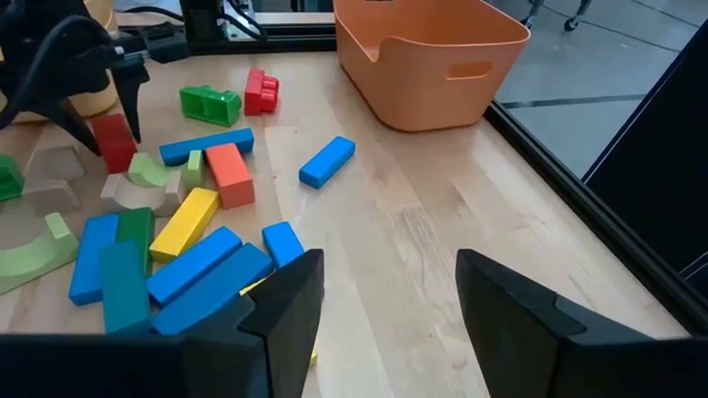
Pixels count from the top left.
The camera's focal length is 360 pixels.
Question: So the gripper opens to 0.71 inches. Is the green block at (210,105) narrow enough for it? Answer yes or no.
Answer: No

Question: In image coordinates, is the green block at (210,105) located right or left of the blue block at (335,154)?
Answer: Left

